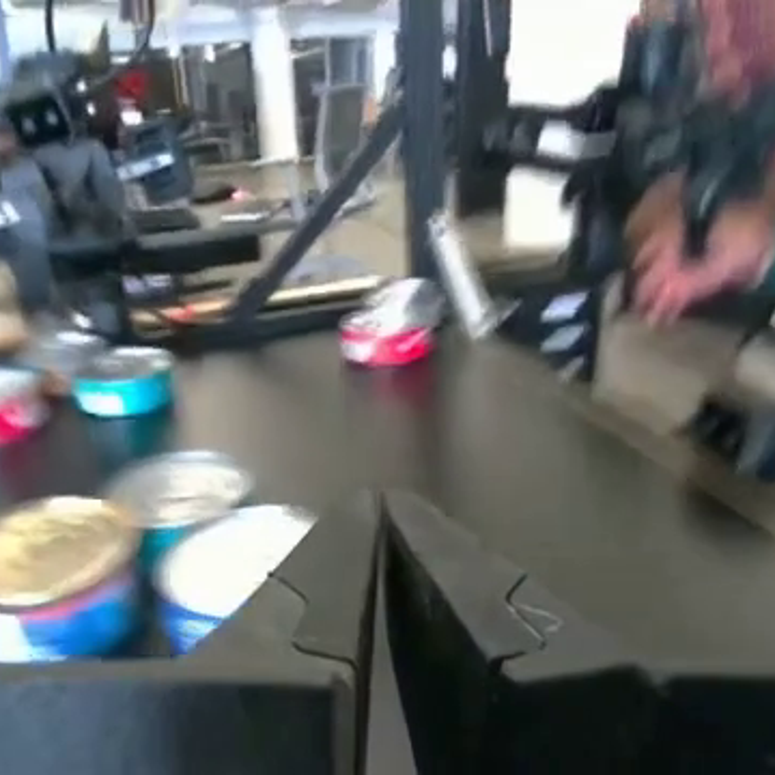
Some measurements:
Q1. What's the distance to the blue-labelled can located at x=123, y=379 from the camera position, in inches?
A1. 22.8 inches.

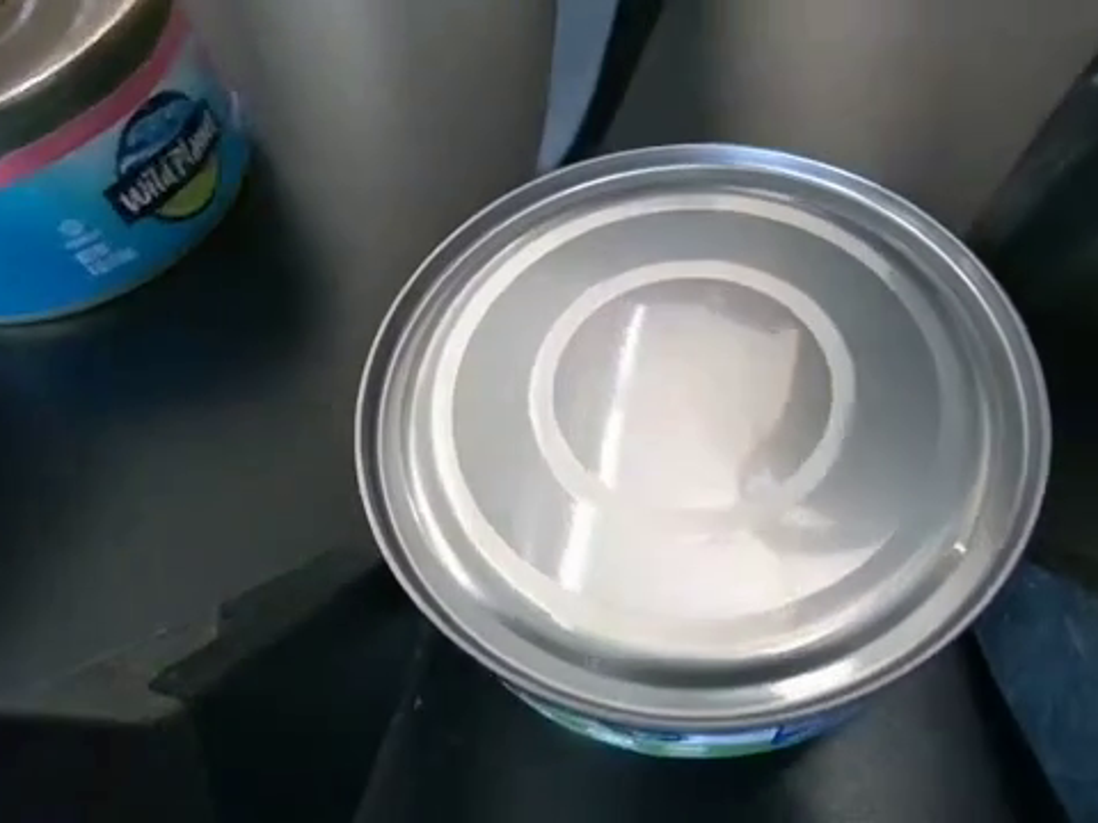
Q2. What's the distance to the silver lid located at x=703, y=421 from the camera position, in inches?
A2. 3.4 inches.

